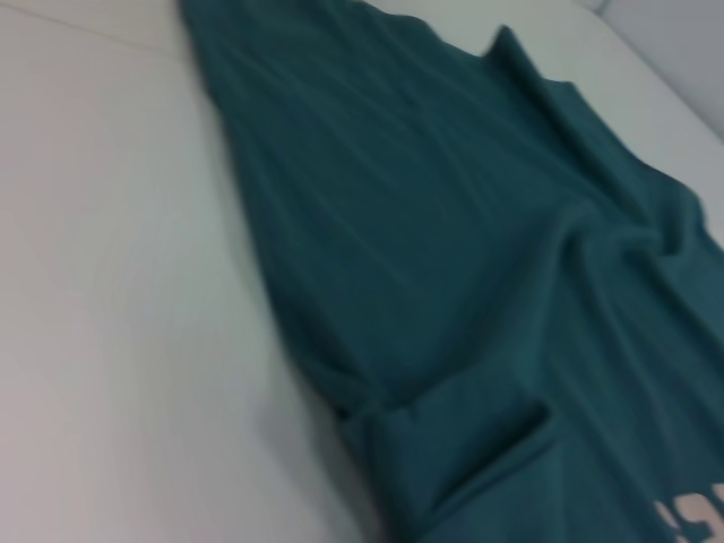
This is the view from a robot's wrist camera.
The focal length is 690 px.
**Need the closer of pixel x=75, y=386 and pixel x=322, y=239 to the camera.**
pixel x=75, y=386

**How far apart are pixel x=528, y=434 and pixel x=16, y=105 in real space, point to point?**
23.6 centimeters

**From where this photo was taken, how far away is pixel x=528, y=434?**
25.9 centimeters

